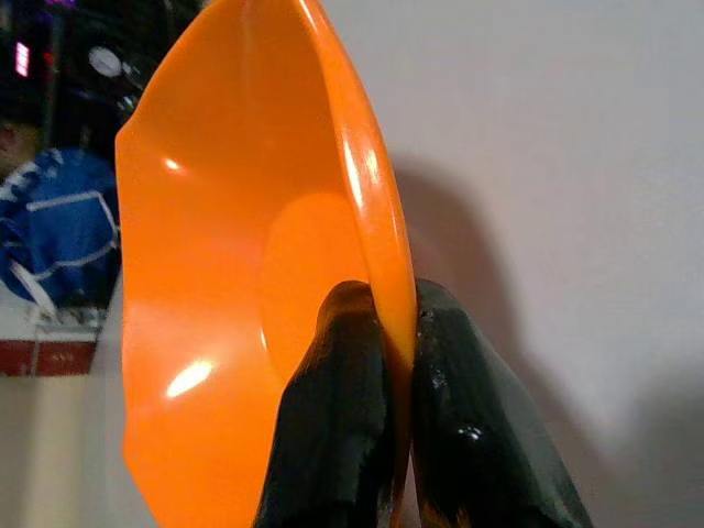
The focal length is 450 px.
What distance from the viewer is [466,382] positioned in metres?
0.061

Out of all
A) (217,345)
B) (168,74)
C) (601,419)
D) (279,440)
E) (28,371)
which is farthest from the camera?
(28,371)

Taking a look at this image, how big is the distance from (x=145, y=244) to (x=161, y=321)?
0.130 feet

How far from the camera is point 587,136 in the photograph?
11.9cm

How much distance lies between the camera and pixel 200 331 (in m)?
0.222

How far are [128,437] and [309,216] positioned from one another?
0.457 feet

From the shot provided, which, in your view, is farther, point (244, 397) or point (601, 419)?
point (244, 397)

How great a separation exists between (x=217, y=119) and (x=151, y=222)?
0.070 meters

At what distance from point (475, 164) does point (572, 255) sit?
47 mm

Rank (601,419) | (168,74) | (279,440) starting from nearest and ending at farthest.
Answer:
(279,440) → (601,419) → (168,74)

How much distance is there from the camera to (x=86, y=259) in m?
0.807

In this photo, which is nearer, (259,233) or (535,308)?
(535,308)

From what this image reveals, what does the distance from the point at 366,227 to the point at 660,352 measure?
0.263 feet

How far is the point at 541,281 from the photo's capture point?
126mm

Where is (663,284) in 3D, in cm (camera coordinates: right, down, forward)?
(7.4, 0.7, 10.3)

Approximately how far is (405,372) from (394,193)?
29mm

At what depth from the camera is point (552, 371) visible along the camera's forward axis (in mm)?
121

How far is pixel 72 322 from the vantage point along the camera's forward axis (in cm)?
87.7

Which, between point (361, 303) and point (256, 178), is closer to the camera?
point (361, 303)

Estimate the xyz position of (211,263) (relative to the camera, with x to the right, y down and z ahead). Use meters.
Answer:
(-0.069, 0.004, 0.218)

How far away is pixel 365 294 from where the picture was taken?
0.254 ft

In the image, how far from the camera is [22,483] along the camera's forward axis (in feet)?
2.852

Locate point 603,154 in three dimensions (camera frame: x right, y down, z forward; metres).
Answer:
(0.067, -0.027, 0.115)
